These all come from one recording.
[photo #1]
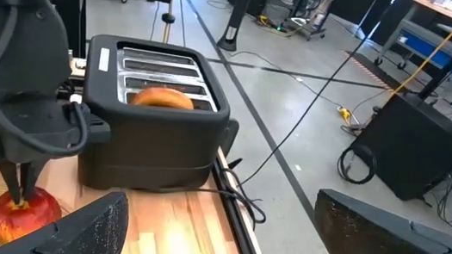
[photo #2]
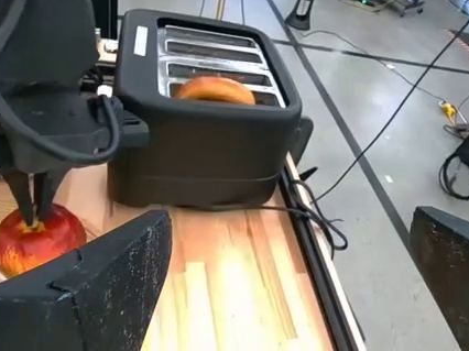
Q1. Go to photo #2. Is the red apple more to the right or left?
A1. left

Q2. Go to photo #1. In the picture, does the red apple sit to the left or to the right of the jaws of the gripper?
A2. left

